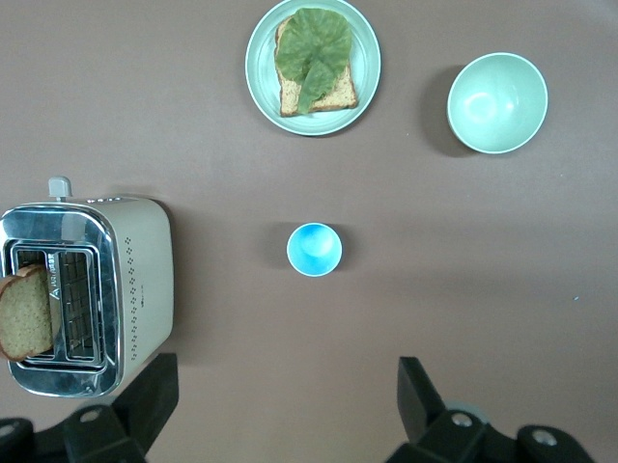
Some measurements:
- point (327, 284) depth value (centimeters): 62
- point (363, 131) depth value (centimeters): 58
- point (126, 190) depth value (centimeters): 61
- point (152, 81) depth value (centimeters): 58
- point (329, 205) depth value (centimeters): 60
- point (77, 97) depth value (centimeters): 59
